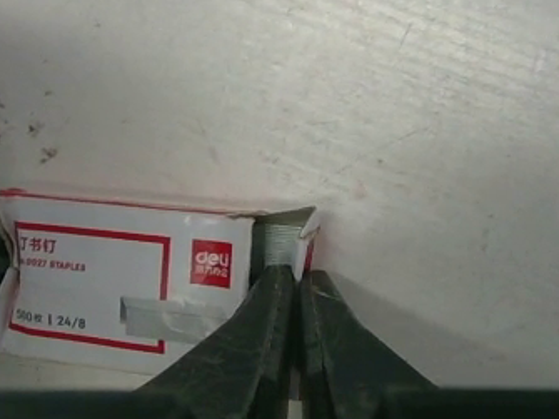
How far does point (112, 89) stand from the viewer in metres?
0.16

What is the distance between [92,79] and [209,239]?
0.05 meters

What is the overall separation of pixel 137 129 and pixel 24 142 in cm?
3.2

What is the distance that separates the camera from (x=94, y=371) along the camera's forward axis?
0.552 ft

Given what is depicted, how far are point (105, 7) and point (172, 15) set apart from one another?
17mm

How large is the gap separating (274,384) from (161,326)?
0.236 feet

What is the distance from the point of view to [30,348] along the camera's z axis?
16.2 centimetres

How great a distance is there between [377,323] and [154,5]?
90 mm

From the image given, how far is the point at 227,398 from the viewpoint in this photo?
7.7 centimetres

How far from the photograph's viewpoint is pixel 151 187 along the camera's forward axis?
0.16 meters

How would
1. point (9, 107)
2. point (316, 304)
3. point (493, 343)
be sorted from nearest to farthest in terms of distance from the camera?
point (316, 304) → point (493, 343) → point (9, 107)

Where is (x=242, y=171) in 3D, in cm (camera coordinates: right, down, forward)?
(-0.8, -0.9, 15.3)

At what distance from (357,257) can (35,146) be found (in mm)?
86

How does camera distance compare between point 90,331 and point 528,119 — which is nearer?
point 528,119

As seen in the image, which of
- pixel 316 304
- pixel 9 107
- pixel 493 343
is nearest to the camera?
pixel 316 304

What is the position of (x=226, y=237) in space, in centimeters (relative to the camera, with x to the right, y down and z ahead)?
(-1.2, 0.6, 14.9)

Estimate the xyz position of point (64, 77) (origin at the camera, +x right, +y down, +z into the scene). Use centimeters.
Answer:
(-5.3, -3.3, 16.4)

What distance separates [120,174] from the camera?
0.16 meters

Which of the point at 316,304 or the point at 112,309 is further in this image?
the point at 112,309

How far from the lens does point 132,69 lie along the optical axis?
0.520 ft

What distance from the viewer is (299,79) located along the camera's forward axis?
0.15 metres

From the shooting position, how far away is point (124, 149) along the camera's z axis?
0.528ft
